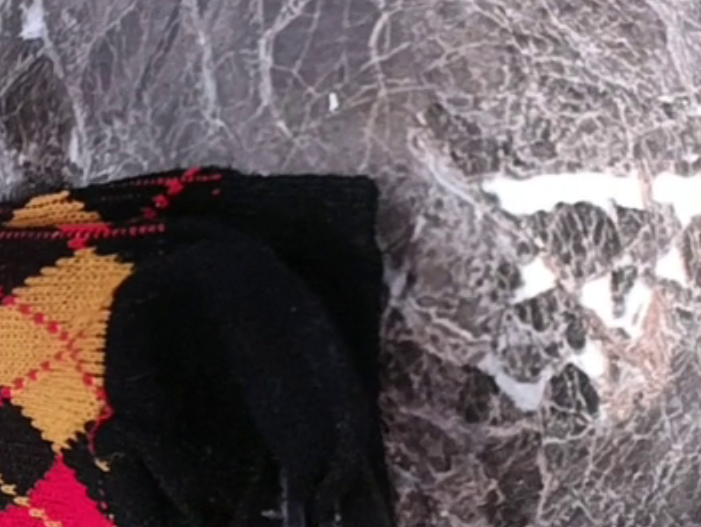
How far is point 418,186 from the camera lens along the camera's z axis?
9.6 centimetres

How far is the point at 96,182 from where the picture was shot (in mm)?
104

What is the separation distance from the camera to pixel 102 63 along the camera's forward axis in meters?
0.105

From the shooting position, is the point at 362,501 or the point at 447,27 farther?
the point at 447,27

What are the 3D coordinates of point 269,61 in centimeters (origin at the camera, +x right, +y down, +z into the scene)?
(-1.4, -3.5, 10.0)

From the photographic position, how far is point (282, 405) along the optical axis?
8.0 centimetres

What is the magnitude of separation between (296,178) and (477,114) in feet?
0.102

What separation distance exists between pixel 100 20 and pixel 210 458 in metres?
0.084

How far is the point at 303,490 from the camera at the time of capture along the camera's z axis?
0.068m

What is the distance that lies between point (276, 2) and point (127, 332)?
0.204 feet

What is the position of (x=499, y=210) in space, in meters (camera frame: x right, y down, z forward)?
(0.023, -0.008, 0.094)

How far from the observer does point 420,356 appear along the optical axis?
0.094 metres

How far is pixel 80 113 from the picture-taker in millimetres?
105

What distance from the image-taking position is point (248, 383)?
0.084 m

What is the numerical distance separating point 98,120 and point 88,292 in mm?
33

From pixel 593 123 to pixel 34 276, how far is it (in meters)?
0.098

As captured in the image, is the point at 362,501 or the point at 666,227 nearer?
the point at 362,501

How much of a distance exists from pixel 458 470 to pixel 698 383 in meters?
0.042

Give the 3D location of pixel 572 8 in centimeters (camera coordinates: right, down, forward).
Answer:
(3.8, -4.3, 9.4)

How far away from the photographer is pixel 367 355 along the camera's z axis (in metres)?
0.092
